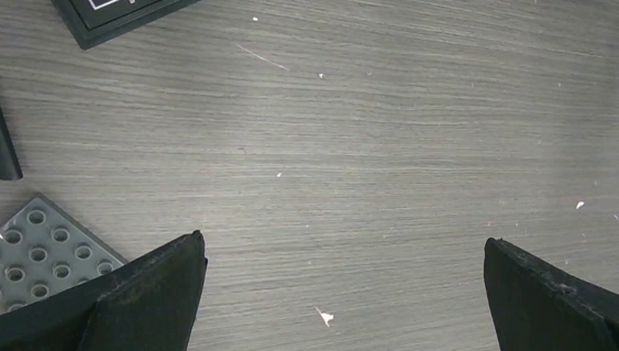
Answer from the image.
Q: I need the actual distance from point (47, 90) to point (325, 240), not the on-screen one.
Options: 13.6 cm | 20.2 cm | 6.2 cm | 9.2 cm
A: 20.2 cm
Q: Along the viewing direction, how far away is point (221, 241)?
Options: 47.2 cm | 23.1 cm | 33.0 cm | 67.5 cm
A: 33.0 cm
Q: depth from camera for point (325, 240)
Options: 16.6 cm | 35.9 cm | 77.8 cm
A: 35.9 cm
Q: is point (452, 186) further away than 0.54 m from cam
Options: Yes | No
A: No
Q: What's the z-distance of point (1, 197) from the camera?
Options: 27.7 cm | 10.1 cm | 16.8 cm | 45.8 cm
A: 27.7 cm
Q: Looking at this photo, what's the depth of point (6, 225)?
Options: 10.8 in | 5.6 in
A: 10.8 in
